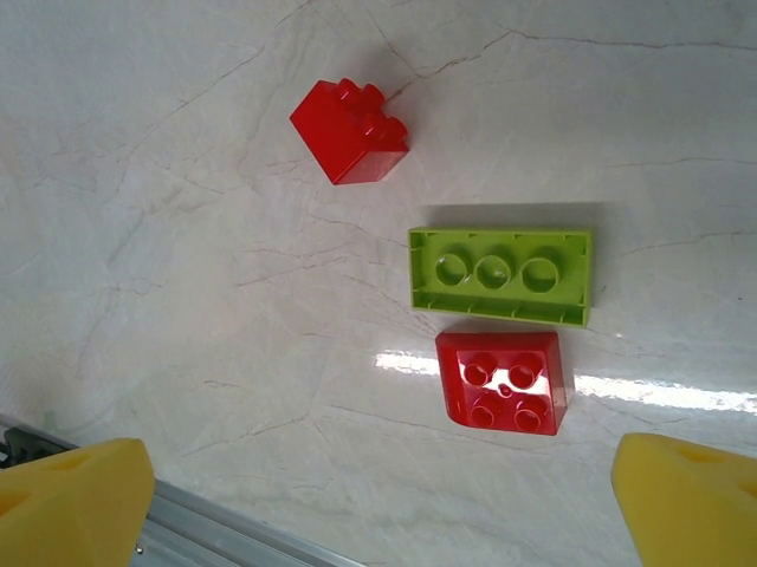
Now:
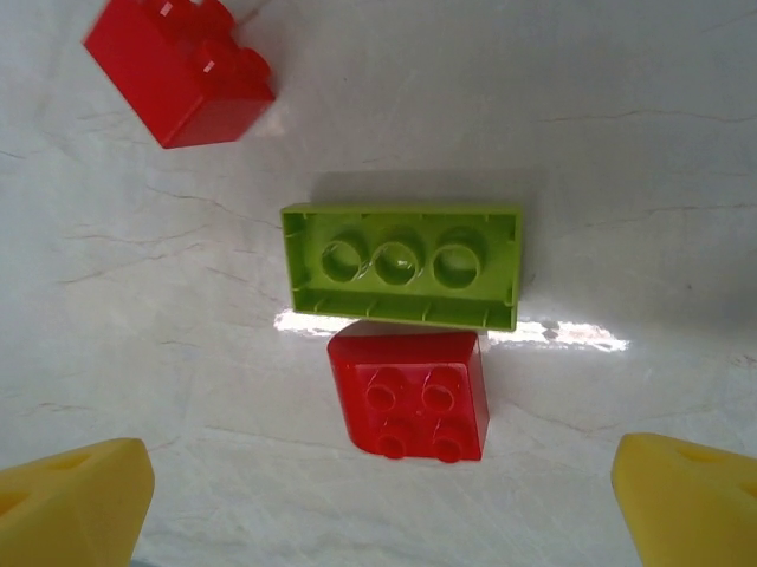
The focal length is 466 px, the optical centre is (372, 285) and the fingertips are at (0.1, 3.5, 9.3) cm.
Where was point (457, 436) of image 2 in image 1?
[536, 410]
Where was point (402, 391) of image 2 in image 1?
[493, 371]
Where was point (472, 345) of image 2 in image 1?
[552, 340]
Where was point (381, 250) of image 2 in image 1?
[482, 262]
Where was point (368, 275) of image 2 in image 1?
[471, 281]
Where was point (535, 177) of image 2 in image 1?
[605, 209]
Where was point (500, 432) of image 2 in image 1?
[577, 421]
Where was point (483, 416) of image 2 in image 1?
[560, 400]
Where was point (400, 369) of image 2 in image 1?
[492, 354]
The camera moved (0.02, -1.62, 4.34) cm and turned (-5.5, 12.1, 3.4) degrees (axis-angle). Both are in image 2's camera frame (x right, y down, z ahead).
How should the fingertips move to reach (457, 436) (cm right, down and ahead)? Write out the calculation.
Match in image 1: (536, 410)
Lens distortion: small
Without the rotation = (536, 410) rotated by (5.5, -12.1, -3.4) degrees = (435, 352)
Shift in y = 352 - 436 = -84 px
Pixels from centre = 352 - 285 = 67 px
Depth = (focal length * move down - pixels from centre * move ahead) / shift = (466 * (-1.62) - 67 * 4.34) / (-84) = (-754.92 - 290.78) / (-84) = -1045.7 / (-84) = 12.4 cm
Right of the camera = (x - centre x) * depth / focal length = (457 - 372) * 12.4 / 466 = 2.3 cm
Down from the camera = (y - centre y) * depth / focal length = (436 - 285) * 12.4 / 466 = 4.0 cm
From the fingertips = (right, down, depth) - fingertips = (2.3, 4.0, 12.4) - (0.1, 3.5, 9.3) = (2.2, 0.5, 3.1) cm
Would closing now pinch that exact spot? no
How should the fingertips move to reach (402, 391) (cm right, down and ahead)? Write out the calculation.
Match in image 1: (493, 371)
Lens distortion: small
Without the rotation = (493, 371) rotated by (5.5, -12.1, -3.4) degrees = (394, 319)
Shift in y = 319 - 391 = -72 px
Pixels from centre = 319 - 285 = 34 px
Depth = (focal length * move down - pixels from centre * move ahead) / shift = (466 * (-1.62) - 34 * 4.34) / (-72) = (-754.92 - 147.56) / (-72) = -902.48 / (-72) = 12.5 cm
Right of the camera = (x - centre x) * depth / focal length = (402 - 372) * 12.5 / 466 = 0.8 cm
Down from the camera = (y - centre y) * depth / focal length = (391 - 285) * 12.5 / 466 = 2.8 cm
From the fingertips = (right, down, depth) - fingertips = (0.8, 2.8, 12.5) - (0.1, 3.5, 9.3) = (0.7, -0.7, 3.2) cm
Would closing now pinch that exact spot? no
